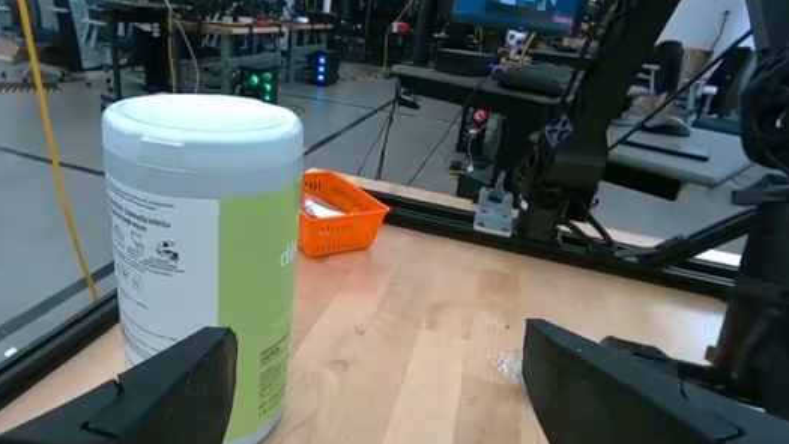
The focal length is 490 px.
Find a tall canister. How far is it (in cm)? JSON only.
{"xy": [203, 149], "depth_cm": 22.4}
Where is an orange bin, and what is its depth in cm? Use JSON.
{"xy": [334, 235], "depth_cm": 57.5}
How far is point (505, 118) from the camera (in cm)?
108.5
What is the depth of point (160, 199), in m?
0.232
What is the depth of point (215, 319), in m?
0.265
